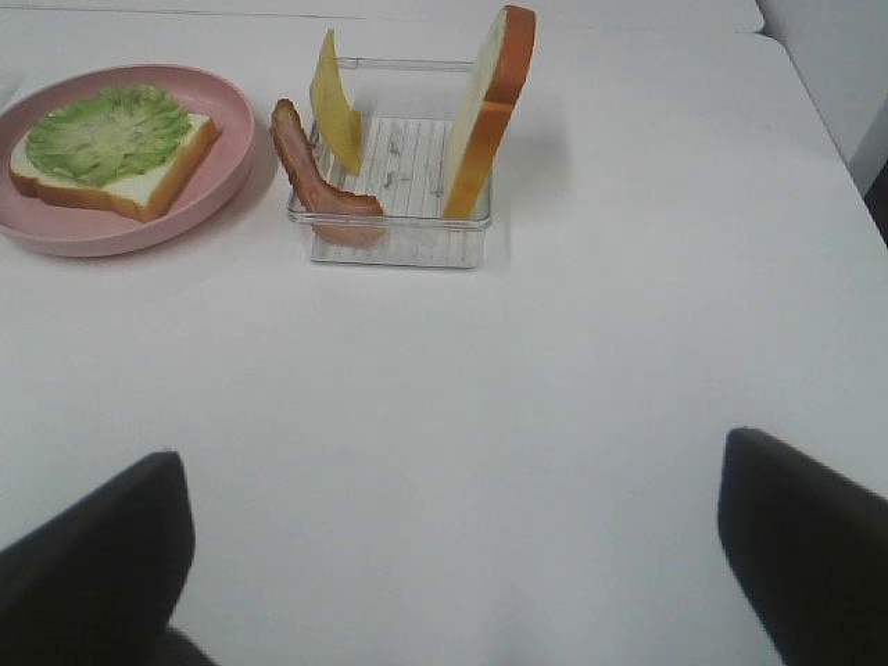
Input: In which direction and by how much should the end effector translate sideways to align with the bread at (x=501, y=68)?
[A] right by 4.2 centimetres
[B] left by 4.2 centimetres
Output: A
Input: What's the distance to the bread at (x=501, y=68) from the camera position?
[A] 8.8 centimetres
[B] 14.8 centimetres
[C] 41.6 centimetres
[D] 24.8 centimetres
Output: C
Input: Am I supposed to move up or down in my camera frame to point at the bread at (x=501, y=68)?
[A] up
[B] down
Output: A
